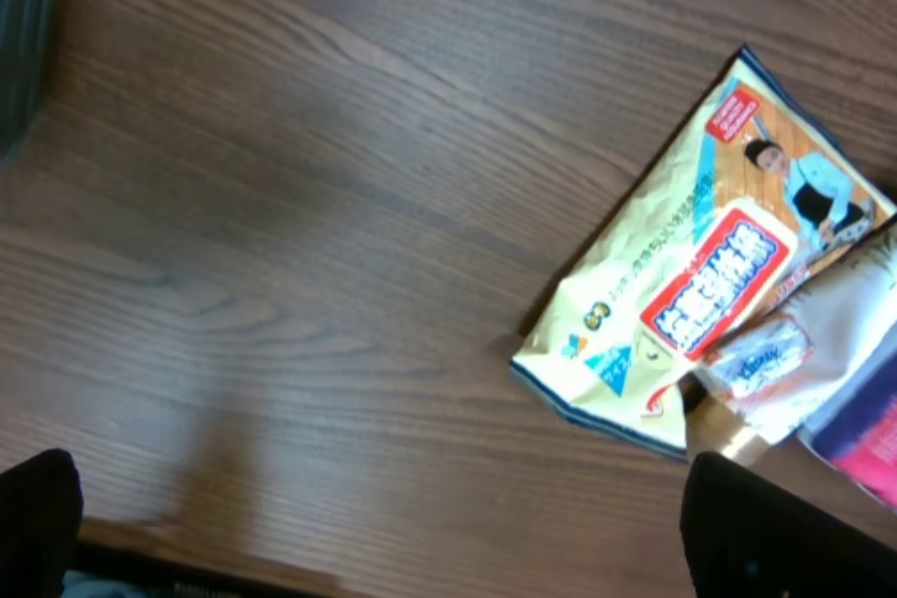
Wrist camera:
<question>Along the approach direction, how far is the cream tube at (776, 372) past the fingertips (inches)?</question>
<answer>7.9 inches</answer>
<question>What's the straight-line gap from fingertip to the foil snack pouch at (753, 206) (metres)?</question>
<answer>0.328 metres</answer>
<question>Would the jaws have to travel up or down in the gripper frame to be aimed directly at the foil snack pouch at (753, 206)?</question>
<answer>down</answer>
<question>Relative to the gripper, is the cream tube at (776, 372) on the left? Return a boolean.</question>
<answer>false</answer>
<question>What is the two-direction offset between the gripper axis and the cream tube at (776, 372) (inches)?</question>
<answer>9.0 inches right, 4.7 inches down</answer>
